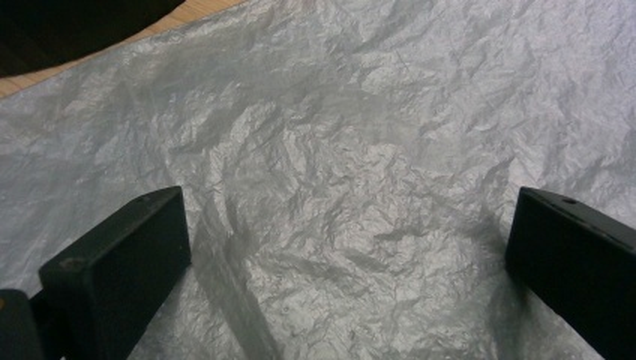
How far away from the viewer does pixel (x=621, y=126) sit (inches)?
4.5
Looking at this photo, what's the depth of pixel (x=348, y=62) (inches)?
5.0
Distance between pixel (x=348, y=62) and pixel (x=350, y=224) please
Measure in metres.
0.066
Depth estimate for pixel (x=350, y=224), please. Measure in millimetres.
100
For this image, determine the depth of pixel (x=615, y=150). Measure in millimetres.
111
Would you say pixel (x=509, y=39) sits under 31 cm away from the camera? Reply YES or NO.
YES
